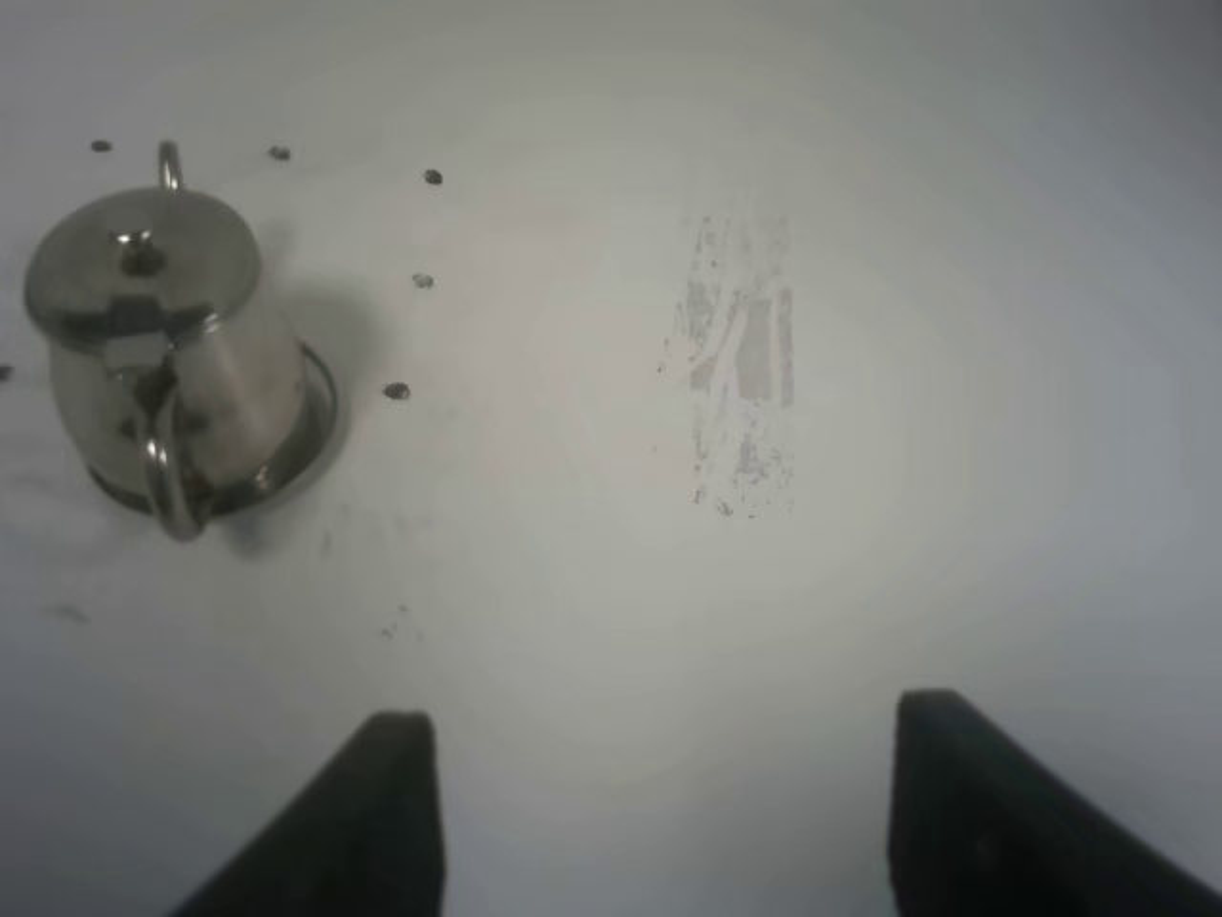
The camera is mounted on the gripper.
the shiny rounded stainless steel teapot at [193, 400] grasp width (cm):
7.6
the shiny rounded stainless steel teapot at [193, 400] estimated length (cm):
11.4
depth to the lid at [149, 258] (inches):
14.6
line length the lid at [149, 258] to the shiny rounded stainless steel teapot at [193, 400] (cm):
4.7
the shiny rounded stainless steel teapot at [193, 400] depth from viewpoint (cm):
37.6
